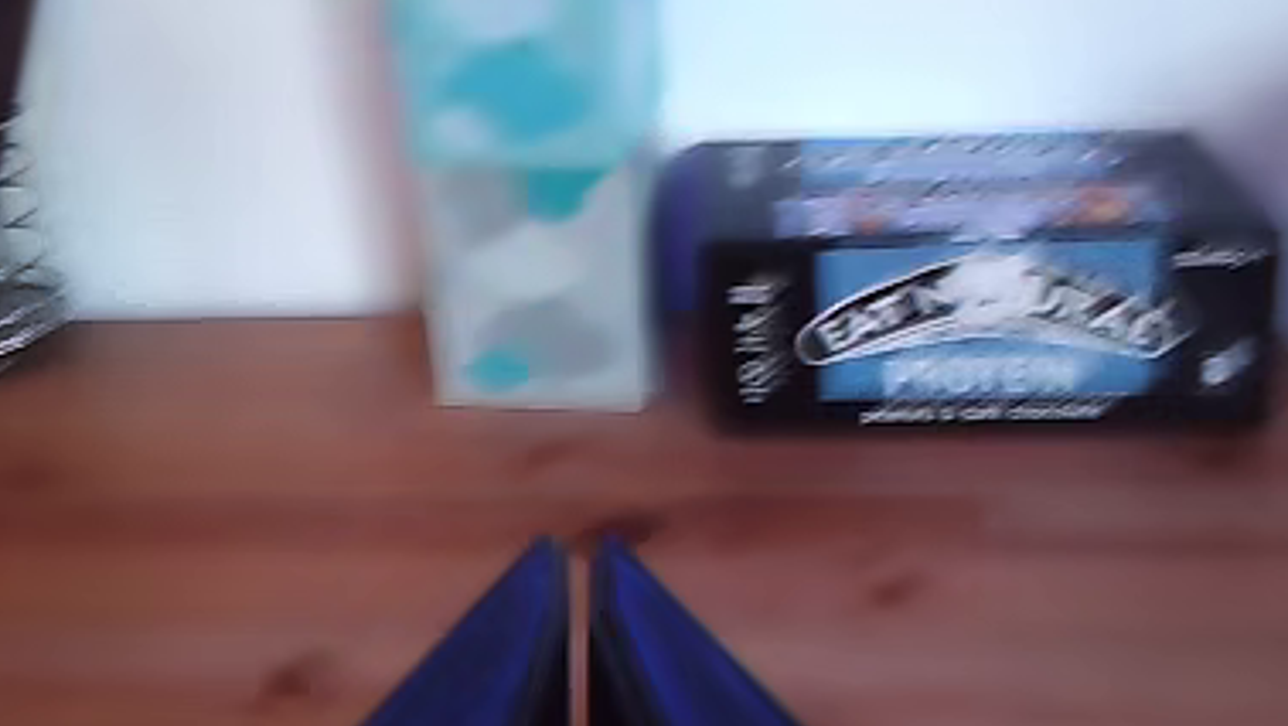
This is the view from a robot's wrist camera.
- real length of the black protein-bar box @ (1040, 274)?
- 22.9 centimetres.
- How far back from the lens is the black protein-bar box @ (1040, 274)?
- 63.1 centimetres.
